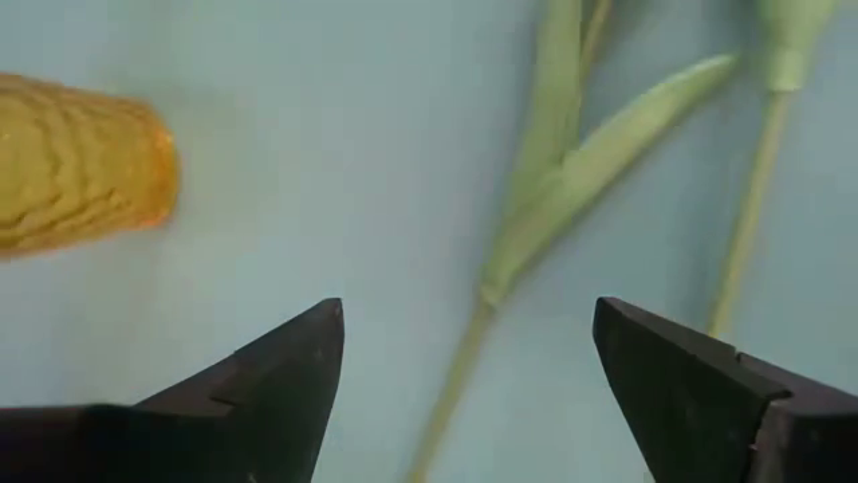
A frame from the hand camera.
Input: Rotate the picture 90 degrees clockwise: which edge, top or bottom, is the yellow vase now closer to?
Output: top
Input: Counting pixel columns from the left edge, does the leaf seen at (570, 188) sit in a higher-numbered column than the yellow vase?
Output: yes
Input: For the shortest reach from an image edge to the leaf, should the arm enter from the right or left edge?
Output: right
